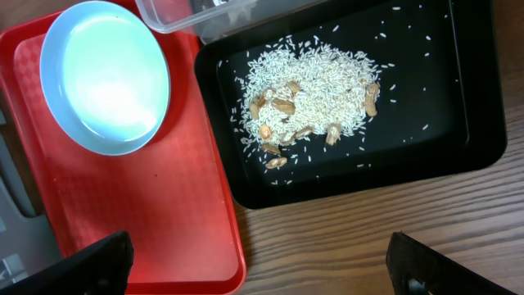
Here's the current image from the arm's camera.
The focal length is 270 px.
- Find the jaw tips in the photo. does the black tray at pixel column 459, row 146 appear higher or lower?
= higher
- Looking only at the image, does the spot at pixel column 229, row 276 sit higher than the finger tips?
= no
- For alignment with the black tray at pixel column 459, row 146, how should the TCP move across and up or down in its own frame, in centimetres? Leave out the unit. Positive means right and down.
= +21.1, +4.4
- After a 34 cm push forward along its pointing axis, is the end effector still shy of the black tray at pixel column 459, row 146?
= no
